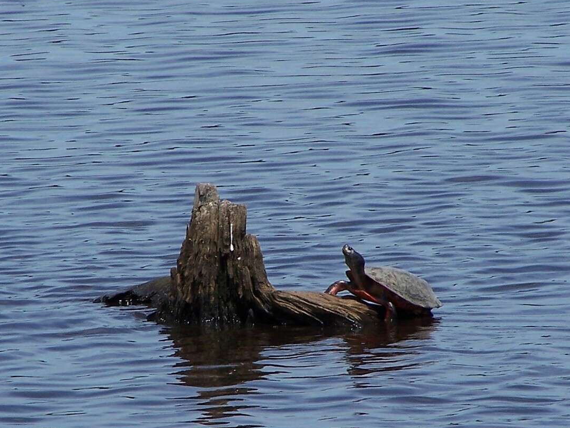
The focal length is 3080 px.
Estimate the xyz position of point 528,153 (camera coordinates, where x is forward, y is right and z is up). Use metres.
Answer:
(31.73, 2.50, 0.63)

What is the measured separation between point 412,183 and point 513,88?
24.7ft

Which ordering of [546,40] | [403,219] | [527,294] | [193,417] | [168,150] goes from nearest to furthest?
[193,417] < [527,294] < [403,219] < [168,150] < [546,40]

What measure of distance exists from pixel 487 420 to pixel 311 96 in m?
19.5

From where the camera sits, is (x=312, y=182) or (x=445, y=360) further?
(x=312, y=182)

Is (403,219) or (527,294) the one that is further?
(403,219)

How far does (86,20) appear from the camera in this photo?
1845 inches

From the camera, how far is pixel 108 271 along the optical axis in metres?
25.1

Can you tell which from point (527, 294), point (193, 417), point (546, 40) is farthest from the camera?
point (546, 40)

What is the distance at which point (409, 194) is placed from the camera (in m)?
29.2

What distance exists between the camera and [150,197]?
29.8 metres

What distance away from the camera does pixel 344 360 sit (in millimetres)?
20906

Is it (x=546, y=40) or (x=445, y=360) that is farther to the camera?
(x=546, y=40)

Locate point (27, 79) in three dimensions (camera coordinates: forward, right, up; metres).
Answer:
(39.95, -3.33, 1.74)

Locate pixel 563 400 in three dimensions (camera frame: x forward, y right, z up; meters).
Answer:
(18.46, 1.67, -1.12)

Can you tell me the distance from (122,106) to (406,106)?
11.7 ft

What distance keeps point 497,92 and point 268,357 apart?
1629 cm

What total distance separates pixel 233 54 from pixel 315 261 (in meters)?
16.9

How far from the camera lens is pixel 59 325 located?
22.4m

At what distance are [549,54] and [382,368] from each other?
66.6 feet

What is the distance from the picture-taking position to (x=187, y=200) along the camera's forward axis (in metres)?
29.5

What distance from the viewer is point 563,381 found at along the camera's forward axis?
19.2m

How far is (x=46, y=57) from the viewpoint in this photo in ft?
139
